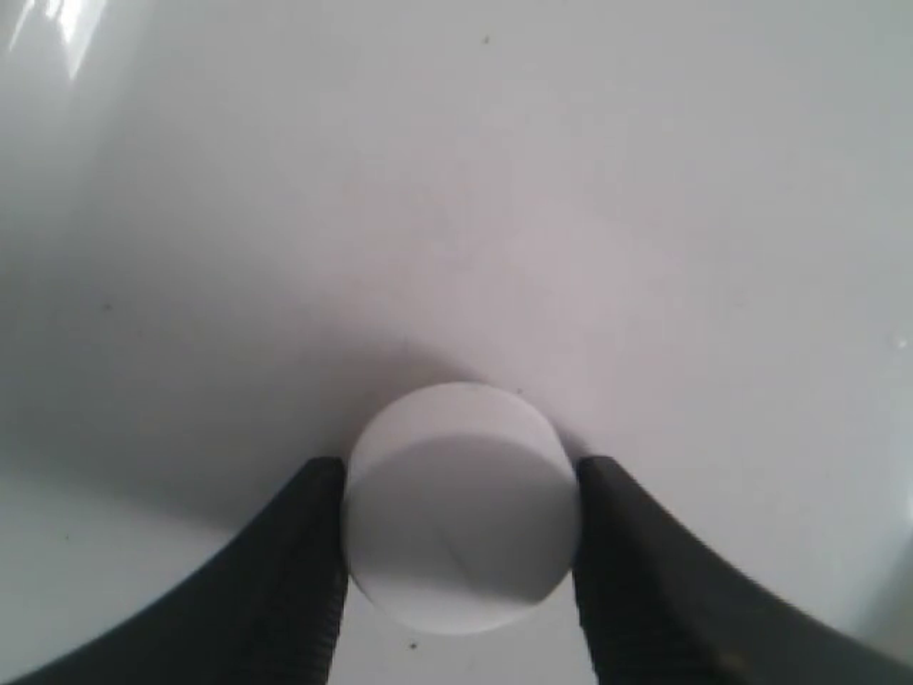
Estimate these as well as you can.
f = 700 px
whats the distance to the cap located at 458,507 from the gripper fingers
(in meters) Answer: 0.021m
